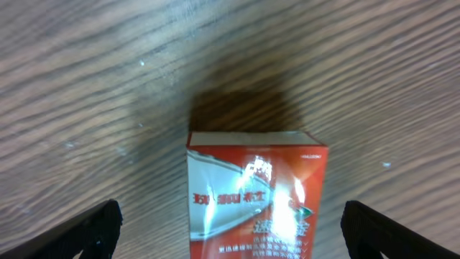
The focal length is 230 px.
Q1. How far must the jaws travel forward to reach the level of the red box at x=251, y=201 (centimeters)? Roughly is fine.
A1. I'd say 1 cm.

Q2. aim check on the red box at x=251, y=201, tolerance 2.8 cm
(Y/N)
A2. Y

